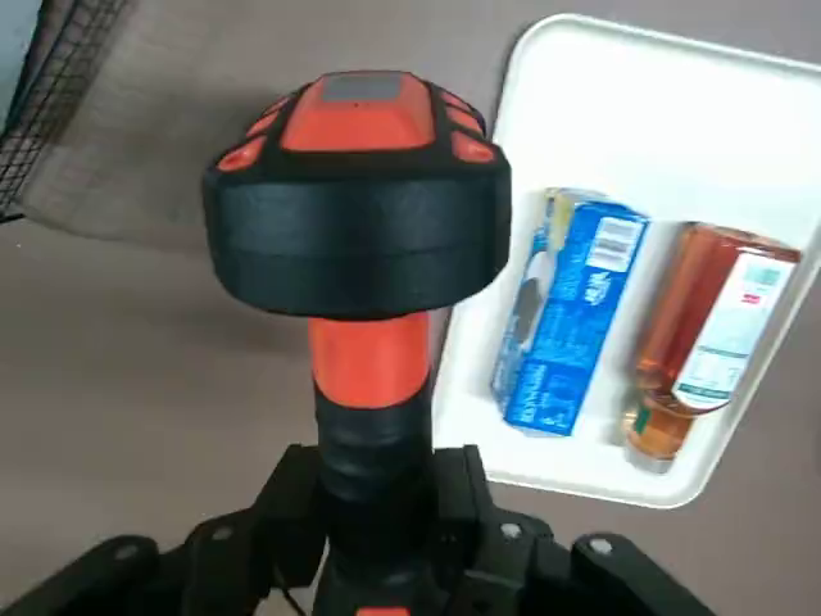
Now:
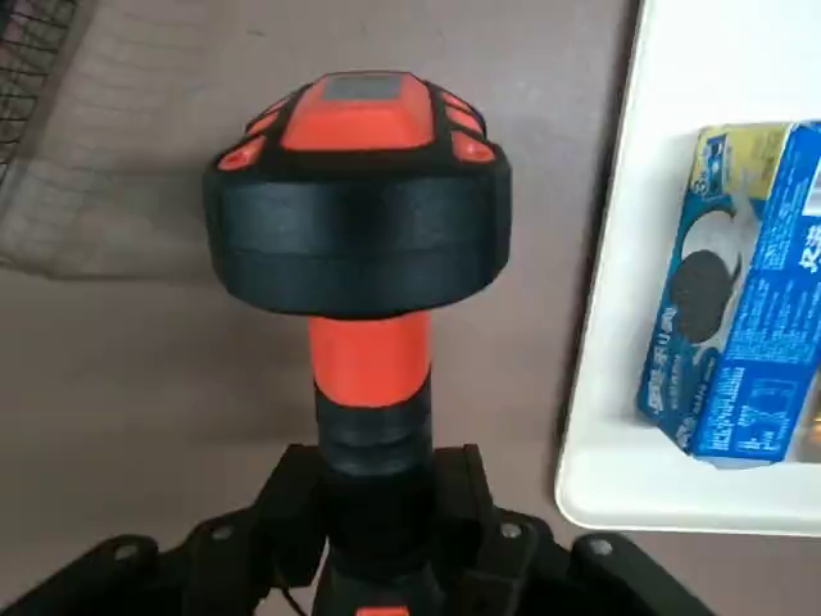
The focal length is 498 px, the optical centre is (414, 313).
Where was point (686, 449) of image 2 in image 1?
[505, 419]
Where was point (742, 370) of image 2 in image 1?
[543, 367]
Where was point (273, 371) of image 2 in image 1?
[223, 320]
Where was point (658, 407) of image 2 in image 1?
[498, 387]
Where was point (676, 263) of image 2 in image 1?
[522, 283]
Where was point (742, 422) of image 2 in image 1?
[542, 404]
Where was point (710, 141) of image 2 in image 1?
[548, 200]
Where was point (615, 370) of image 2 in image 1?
[475, 356]
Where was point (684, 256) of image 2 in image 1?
[526, 279]
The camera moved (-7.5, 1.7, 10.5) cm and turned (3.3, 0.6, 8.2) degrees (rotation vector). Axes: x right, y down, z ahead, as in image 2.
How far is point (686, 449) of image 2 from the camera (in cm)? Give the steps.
Match in image 1: (505, 419)
Lens distortion: small
With the camera's turn undone = (505, 419) rotated by (-3.3, -0.6, -8.2) degrees = (517, 435)
Shift in x = 517 - 686 = -169 px
Pixels from centre = 517 - 414 = 103 px
Depth = (focal length * move right - pixels from centre * move ahead) / shift = (498 * (-7.5) - 103 * 10.5) / (-169) = (-3735 - 1081.5) / (-169) = -4816.5 / (-169) = 28.5 cm
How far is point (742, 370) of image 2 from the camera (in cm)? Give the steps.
Match in image 1: (543, 367)
Lens distortion: small
With the camera's turn undone = (543, 367) rotated by (-3.3, -0.6, -8.2) degrees = (547, 377)
Shift in x = 547 - 742 = -195 px
Pixels from centre = 547 - 414 = 133 px
Depth = (focal length * move right - pixels from centre * move ahead) / shift = (498 * (-7.5) - 133 * 10.5) / (-195) = (-3735 - 1396.5) / (-195) = -5131.5 / (-195) = 26.3 cm
